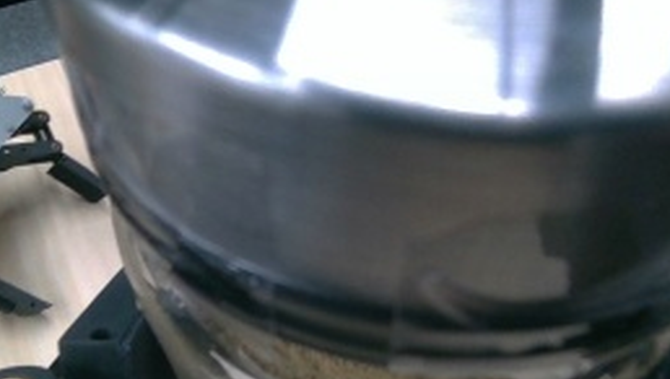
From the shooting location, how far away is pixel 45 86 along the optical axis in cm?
49.6

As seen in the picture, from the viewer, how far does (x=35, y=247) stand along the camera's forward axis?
15.43 inches

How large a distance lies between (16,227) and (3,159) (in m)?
0.062

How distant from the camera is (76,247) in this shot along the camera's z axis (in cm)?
39.5

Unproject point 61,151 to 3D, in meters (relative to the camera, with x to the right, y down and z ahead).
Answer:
(-0.194, -0.026, 0.395)

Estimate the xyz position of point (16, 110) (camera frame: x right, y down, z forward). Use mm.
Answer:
(-181, -45, 318)

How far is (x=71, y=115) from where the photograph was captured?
47.7 cm

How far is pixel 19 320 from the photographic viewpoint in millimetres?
356

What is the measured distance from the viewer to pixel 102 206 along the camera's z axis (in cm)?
42.0

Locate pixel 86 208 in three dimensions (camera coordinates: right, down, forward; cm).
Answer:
(-18.7, 1.5, 41.6)

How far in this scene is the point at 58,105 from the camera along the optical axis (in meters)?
0.484

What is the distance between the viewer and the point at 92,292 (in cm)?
37.3

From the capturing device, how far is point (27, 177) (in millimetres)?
431
